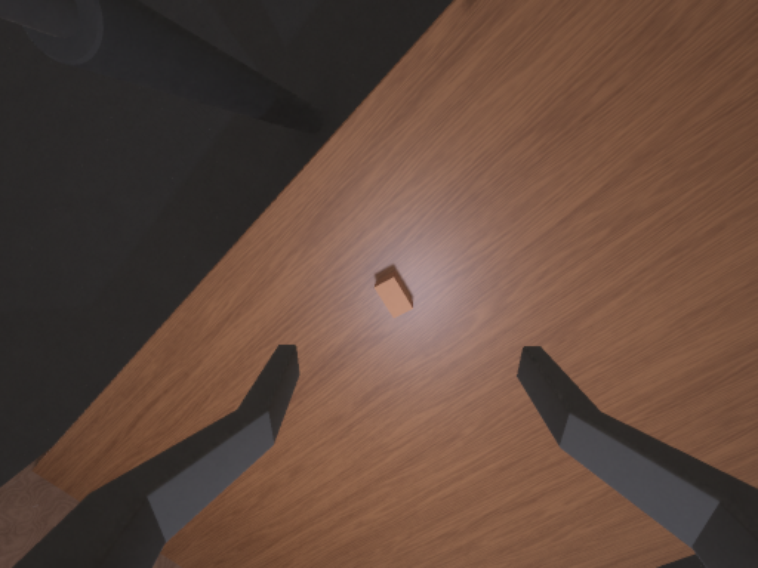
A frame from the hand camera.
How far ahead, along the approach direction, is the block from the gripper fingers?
250 millimeters
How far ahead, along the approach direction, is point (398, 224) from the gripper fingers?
274 millimeters
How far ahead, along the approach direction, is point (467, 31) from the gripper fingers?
275 millimeters
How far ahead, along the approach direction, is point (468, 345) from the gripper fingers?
262 millimeters
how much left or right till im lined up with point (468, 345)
right 105 millimeters
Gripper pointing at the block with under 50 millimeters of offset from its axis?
no
